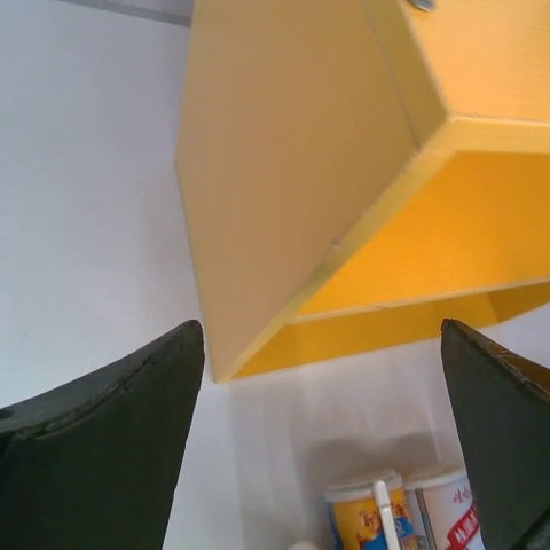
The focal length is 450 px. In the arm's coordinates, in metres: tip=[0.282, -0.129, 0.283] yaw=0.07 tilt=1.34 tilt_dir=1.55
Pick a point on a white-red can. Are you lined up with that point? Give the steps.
White-red can: at (437, 489)
Spot straight below the gripper: (208, 427)
Error right in the image ≈ 0.183 m
Error up in the image ≈ -0.050 m
Image right, in the arm's axes = (cos(yaw), sin(yaw)) = (cos(0.07), sin(0.07)) = (0.998, 0.070)
Image up, in the arm's axes = (-sin(yaw), cos(yaw)) = (-0.070, 0.998)
Move = error right × image right + error up × image up = 0.183 × (0.998, 0.070) + (-0.050) × (-0.070, 0.998) = (0.186, -0.037) m
New position = tip + move = (0.282, -0.129) + (0.186, -0.037) = (0.468, -0.166) m
Length of the move = √(0.186² + (-0.037)²) = 0.190 m
Lined up (within 0.02 m)? 0.190 ≥ 0.02, so no
